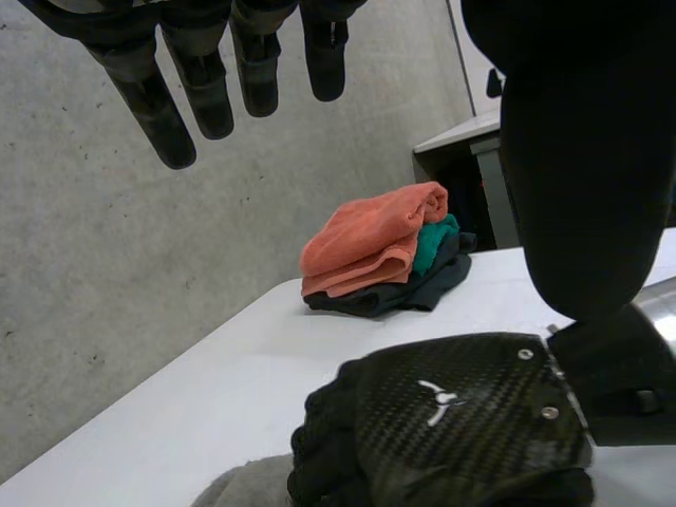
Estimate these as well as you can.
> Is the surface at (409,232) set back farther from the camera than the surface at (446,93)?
No
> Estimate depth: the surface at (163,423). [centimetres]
52.4
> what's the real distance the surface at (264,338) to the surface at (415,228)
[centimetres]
31.0
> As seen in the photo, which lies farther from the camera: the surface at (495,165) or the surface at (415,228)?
surface at (495,165)
